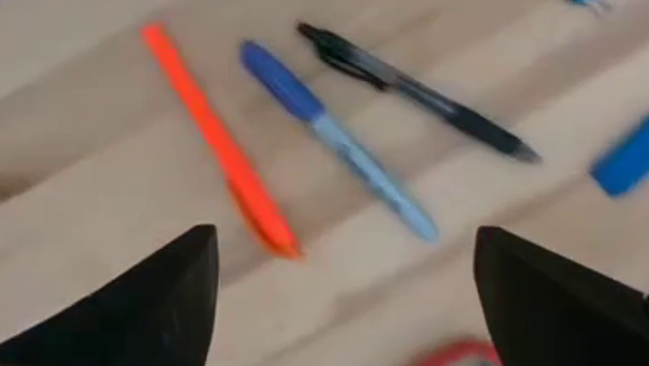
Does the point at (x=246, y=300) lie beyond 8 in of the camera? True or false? true
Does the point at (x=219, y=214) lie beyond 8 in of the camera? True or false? true
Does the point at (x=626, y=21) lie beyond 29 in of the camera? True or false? false
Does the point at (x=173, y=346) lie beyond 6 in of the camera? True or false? false
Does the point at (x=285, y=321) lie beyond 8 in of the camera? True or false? true
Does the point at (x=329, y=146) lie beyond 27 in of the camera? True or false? false
